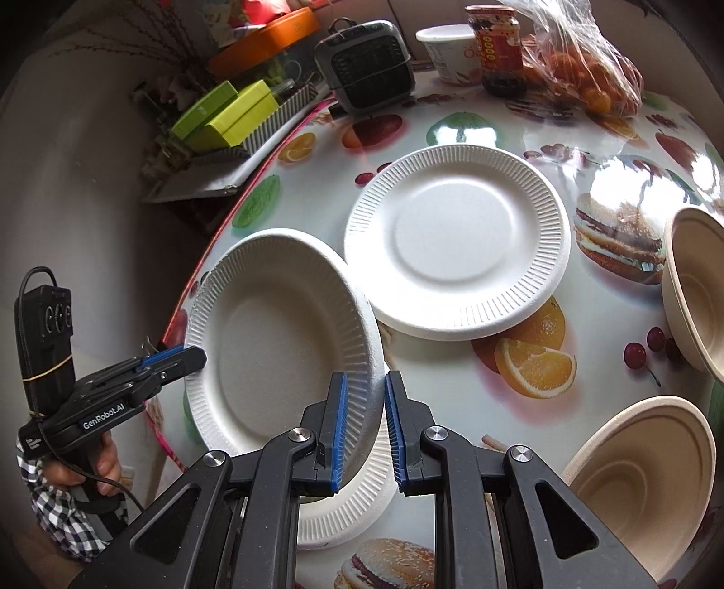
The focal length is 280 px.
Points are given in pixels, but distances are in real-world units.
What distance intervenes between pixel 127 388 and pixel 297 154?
1.180 ft

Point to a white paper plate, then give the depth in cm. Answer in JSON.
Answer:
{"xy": [280, 353], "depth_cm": 15.9}

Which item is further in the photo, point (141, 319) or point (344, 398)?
point (141, 319)

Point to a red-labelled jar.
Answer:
[497, 50]

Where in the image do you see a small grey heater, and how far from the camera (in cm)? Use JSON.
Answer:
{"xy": [366, 68], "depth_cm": 26.2}

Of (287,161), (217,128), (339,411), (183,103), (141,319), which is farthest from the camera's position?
(141,319)

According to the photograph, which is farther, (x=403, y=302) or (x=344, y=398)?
(x=403, y=302)

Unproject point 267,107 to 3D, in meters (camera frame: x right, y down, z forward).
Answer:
(-0.195, -0.416, 0.442)

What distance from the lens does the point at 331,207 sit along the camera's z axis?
269 mm

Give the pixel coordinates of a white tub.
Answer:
[452, 50]

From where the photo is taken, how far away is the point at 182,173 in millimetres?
659

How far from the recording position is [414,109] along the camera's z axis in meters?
0.30

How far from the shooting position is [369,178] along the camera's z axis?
26.7 cm

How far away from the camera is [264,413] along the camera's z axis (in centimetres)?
16.1

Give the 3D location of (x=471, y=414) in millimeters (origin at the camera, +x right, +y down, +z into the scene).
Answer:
(65, 63, 147)

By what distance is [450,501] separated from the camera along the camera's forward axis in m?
0.05

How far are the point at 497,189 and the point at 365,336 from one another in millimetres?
167

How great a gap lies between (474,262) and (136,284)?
1.17m

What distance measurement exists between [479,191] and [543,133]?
0.449 feet

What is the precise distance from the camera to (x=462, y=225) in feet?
0.64

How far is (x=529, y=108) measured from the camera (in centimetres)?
23.0
